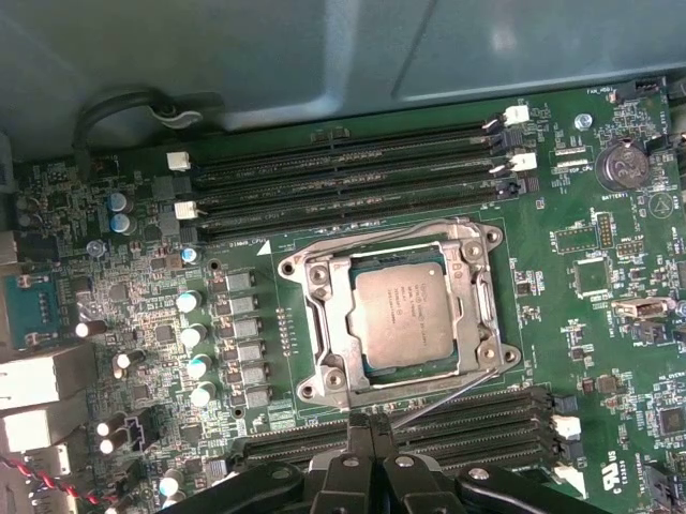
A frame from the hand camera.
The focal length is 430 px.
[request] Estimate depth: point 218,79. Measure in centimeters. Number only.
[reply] 14.9
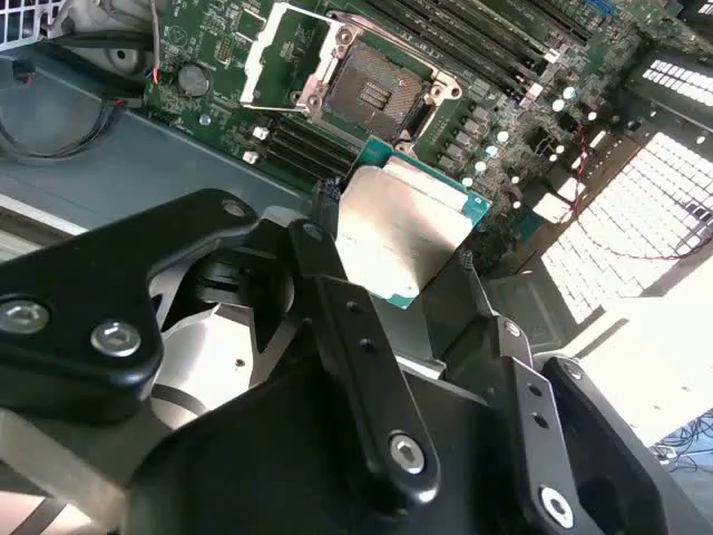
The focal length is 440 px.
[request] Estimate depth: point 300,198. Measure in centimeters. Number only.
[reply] 34.2
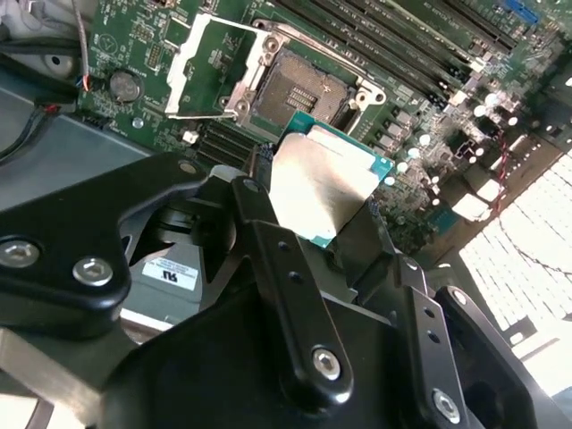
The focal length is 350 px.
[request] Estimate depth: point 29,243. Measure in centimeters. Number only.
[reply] 6.1
